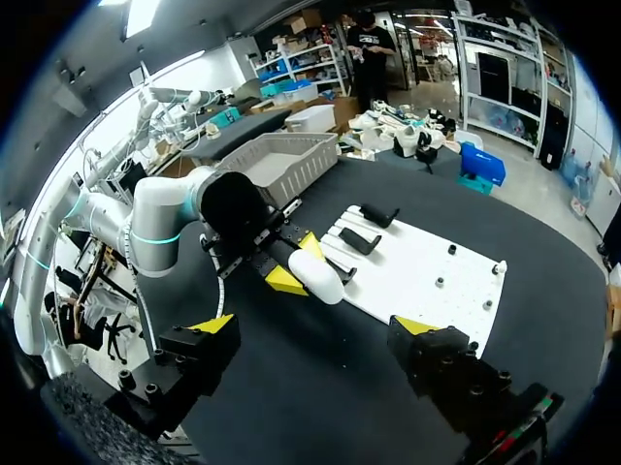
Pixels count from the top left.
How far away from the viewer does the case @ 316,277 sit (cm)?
It's roughly 15.4 cm from the lens.

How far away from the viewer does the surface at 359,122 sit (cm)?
It's roughly 118.7 cm from the lens.

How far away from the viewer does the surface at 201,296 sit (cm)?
It's roughly 35.1 cm from the lens.

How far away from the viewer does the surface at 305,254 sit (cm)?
It's roughly 17.0 cm from the lens.

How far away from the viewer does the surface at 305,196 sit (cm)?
It's roughly 45.5 cm from the lens.

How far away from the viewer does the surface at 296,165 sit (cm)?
It's roughly 41.4 cm from the lens.

